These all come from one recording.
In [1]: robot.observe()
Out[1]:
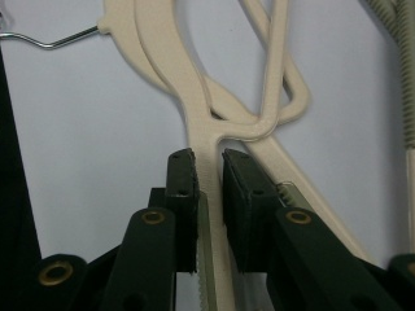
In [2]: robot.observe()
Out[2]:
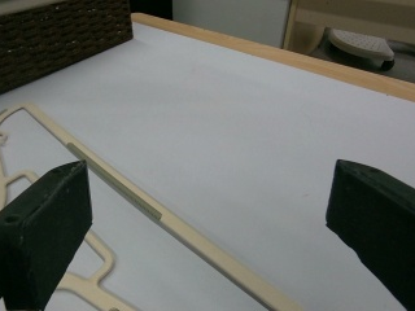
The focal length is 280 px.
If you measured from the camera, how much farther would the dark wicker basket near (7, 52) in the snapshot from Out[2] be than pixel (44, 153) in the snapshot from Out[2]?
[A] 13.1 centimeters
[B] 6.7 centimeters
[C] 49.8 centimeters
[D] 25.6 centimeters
[B]
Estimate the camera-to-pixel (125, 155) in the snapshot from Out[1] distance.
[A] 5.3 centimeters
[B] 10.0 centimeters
[B]
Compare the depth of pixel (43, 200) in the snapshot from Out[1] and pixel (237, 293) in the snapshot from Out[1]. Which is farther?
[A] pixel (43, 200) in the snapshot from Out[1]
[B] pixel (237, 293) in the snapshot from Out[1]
[A]
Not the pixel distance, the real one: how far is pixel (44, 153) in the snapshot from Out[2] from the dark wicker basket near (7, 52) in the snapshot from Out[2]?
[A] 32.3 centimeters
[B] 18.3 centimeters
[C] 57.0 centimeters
[B]
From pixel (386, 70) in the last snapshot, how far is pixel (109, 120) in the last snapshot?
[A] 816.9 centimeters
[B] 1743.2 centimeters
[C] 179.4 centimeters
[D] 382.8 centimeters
[C]
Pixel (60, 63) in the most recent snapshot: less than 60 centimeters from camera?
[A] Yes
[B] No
[A]
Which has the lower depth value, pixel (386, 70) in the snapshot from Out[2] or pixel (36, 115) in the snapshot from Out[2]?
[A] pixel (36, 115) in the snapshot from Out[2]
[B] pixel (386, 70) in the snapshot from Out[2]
[A]
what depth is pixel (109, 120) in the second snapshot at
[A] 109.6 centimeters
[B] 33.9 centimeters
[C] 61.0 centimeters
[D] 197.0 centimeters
[B]
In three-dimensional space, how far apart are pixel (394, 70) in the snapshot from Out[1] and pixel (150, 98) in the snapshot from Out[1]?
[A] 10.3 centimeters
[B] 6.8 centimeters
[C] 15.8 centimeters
[A]
